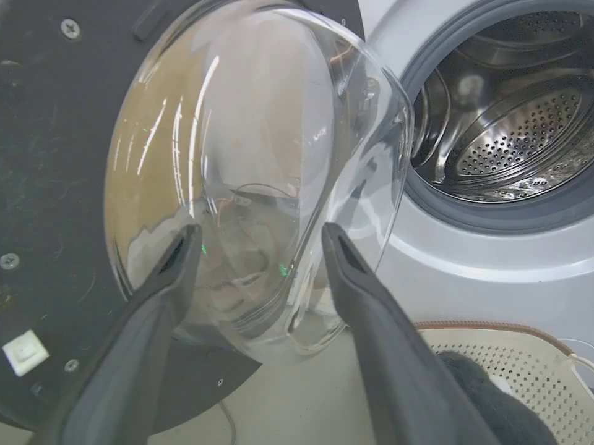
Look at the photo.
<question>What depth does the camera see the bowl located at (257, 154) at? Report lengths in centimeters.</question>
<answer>It's about 18.5 centimeters away.</answer>
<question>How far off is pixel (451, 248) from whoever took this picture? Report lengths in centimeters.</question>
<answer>I'd estimate 53.7 centimeters.</answer>
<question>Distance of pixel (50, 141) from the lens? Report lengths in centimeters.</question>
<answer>Pixel (50, 141) sits about 12.7 centimeters away.</answer>
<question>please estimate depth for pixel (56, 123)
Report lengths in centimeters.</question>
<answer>It's 12.7 centimeters away.</answer>
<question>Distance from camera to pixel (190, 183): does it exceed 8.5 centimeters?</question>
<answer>Yes.</answer>
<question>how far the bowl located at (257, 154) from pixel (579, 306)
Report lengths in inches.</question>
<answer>Just about 23.5 inches.</answer>
